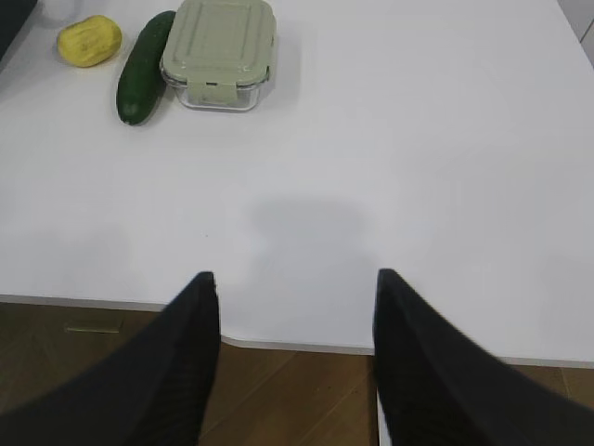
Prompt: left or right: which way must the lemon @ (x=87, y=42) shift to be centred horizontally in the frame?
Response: right

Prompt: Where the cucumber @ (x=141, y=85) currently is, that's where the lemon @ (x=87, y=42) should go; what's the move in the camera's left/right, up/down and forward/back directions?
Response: right by 7.0 centimetres, down by 5.6 centimetres and back by 3.8 centimetres

